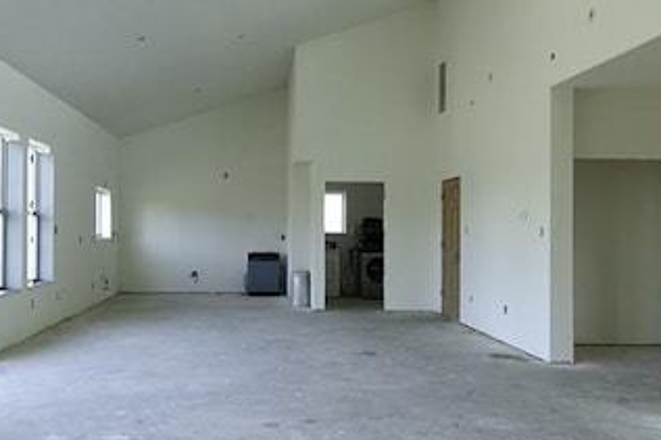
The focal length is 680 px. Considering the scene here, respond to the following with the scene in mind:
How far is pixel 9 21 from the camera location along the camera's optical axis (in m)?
5.78

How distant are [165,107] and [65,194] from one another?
325 centimetres

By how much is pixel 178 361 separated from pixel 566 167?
4.13 meters

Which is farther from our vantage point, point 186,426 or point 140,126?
point 140,126

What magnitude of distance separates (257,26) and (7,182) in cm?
369

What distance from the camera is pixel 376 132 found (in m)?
10.7

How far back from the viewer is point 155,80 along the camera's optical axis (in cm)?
976

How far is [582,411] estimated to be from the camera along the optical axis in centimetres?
498

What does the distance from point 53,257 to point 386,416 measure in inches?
225

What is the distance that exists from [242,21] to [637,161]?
4.84 metres

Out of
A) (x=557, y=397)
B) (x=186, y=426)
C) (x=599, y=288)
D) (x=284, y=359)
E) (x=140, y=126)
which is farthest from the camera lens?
(x=140, y=126)

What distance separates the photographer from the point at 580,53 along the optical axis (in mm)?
6038

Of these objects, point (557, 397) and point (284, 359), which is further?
point (284, 359)

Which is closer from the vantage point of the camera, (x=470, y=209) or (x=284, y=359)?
(x=284, y=359)

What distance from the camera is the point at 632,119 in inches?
275

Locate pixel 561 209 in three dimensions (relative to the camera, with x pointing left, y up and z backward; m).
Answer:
(-2.16, 0.10, -6.64)

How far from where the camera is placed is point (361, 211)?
43.6ft

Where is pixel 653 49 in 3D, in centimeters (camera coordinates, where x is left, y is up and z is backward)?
(-234, 125, -520)

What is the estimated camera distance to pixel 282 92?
13966mm

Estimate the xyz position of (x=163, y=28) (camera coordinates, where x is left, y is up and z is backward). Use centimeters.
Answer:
(188, 214, -752)

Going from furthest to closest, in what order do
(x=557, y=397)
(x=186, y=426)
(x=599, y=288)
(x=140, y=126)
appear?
1. (x=140, y=126)
2. (x=599, y=288)
3. (x=557, y=397)
4. (x=186, y=426)

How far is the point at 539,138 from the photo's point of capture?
6.91 m

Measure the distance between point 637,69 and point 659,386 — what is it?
263 centimetres
